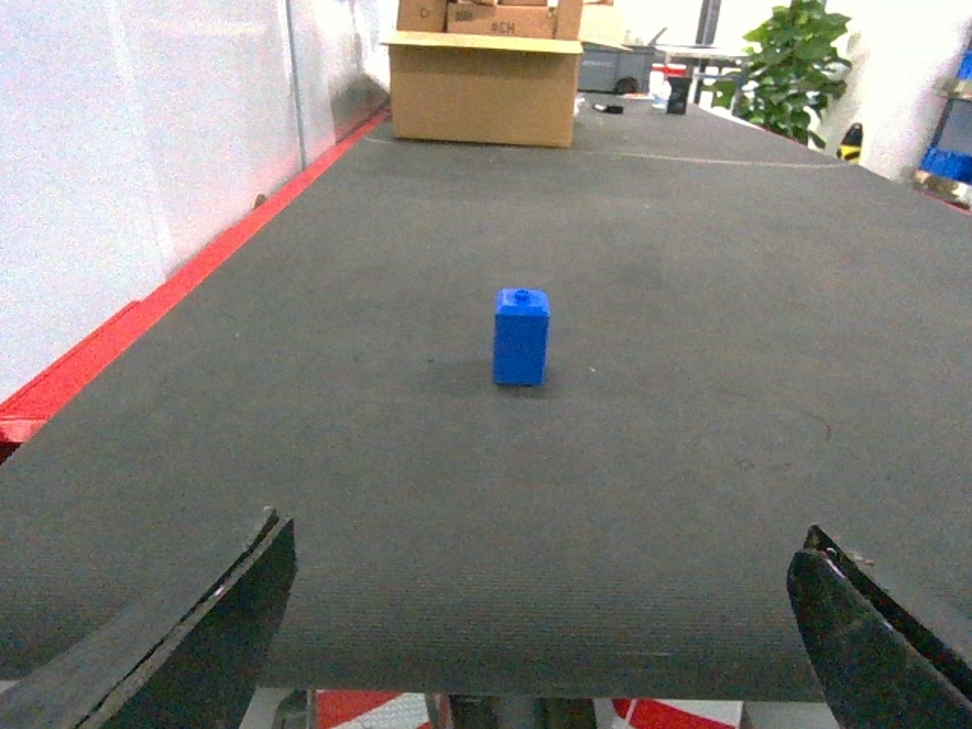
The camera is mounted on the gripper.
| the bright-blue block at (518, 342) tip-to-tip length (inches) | 3.3 |
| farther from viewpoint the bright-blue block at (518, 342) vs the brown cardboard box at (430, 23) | brown cardboard box |
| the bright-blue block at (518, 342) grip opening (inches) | 1.7 |
